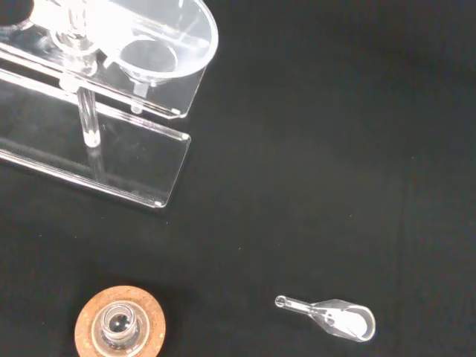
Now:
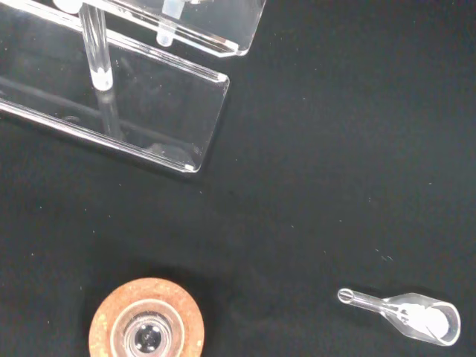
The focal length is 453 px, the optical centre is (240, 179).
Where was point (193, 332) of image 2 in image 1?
[156, 327]
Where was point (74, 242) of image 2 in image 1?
[66, 261]
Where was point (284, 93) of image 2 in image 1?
[233, 148]
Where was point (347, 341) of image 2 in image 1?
[282, 339]
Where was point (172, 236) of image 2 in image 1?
[143, 256]
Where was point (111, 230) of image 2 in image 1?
[95, 252]
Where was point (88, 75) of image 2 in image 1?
[81, 135]
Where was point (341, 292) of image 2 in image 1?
[277, 299]
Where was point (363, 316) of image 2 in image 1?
[295, 319]
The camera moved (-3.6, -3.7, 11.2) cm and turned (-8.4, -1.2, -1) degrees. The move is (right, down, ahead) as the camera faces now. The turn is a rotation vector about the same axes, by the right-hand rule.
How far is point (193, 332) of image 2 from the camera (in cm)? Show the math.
Match in image 1: (156, 327)
Lens distortion: small
With the camera's turn undone = (156, 327) rotated by (8.4, 1.2, 1) degrees = (167, 255)
Shift in y = 255 - 332 = -77 px
Pixels from centre = 255 - 179 = 76 px
Depth = (focal length * move down - pixels from centre * move ahead) / shift = (453 * (-3.7) - 76 * 11.2) / (-77) = (-1676.1 - 851.2) / (-77) = -2527.3 / (-77) = 32.8 cm
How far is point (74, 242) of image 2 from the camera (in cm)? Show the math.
Match in image 1: (66, 261)
Lens distortion: small
With the camera's turn undone = (66, 261) rotated by (8.4, 1.2, 1) degrees = (79, 190)
Shift in y = 190 - 242 = -52 px
Pixels from centre = 190 - 179 = 11 px
Depth = (focal length * move down - pixels from centre * move ahead) / shift = (453 * (-3.7) - 11 * 11.2) / (-52) = (-1676.1 - 123.2) / (-52) = -1799.3 / (-52) = 34.6 cm
